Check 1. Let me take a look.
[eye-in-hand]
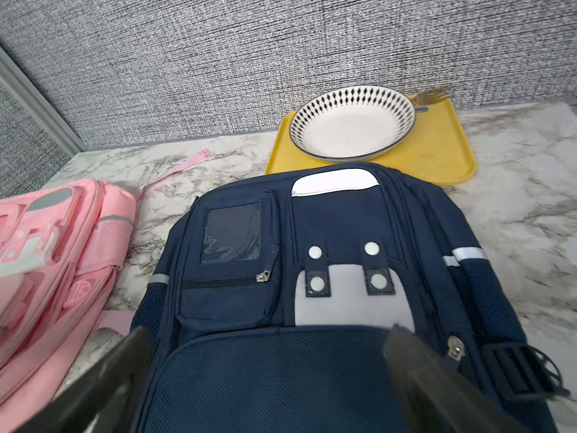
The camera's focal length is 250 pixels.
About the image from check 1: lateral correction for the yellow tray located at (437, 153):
right
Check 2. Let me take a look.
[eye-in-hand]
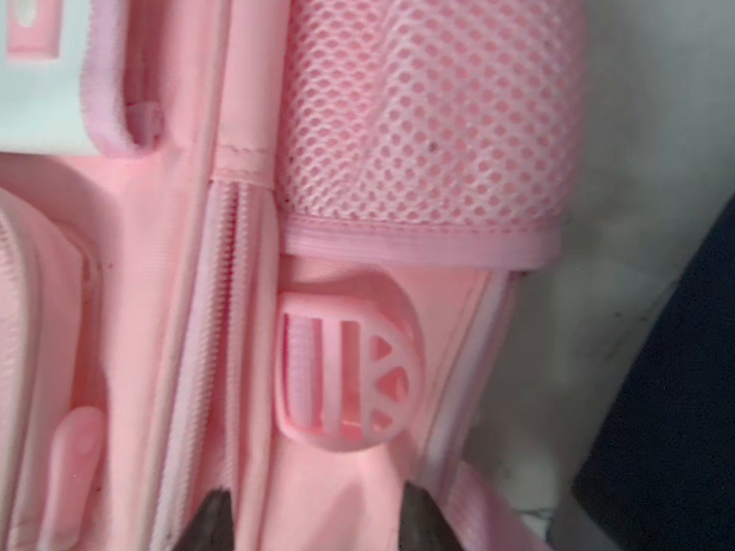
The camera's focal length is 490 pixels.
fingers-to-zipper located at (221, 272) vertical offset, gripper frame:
4 centimetres up
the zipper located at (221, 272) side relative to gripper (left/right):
left
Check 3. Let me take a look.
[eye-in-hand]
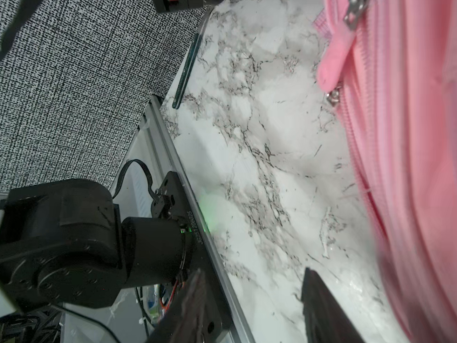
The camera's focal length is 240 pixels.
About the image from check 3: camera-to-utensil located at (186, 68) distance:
39 centimetres
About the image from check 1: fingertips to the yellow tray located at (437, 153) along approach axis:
31 centimetres
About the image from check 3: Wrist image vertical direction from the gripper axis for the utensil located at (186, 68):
up
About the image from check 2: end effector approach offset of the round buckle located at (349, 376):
2 centimetres
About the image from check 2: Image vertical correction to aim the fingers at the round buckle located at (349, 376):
up
